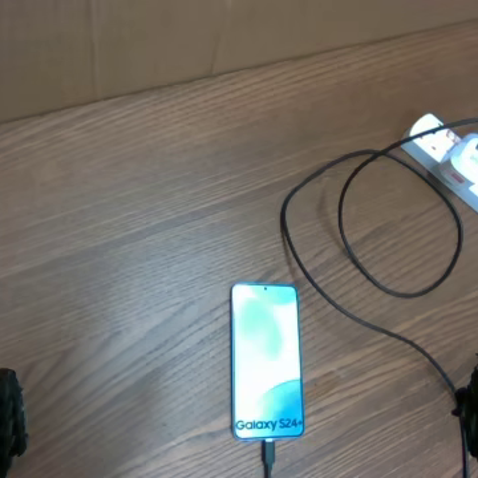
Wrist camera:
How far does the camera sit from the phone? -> 445mm.
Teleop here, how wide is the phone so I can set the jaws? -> 74mm.
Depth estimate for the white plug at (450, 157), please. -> 545mm.
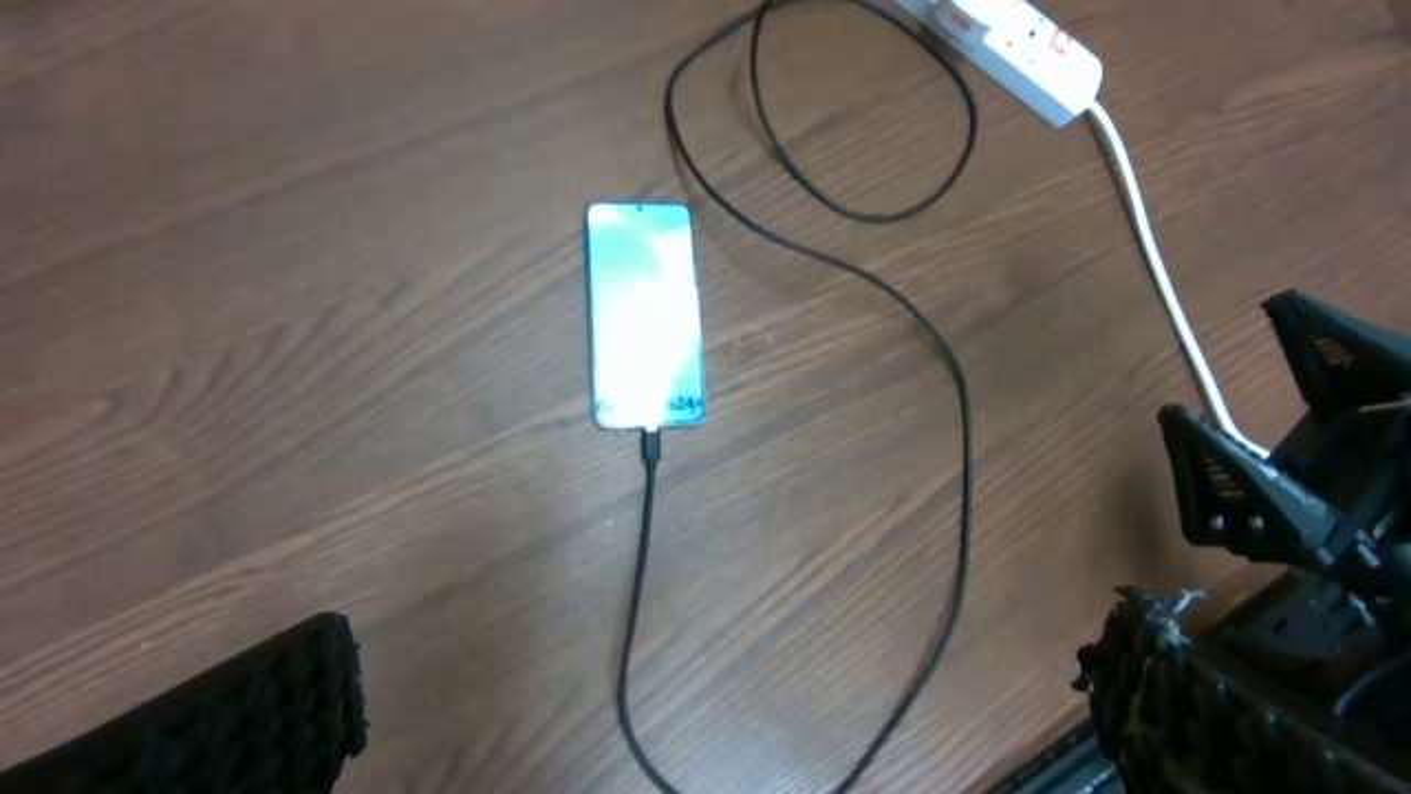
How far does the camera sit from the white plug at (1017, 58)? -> 571mm.
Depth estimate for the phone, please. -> 495mm.
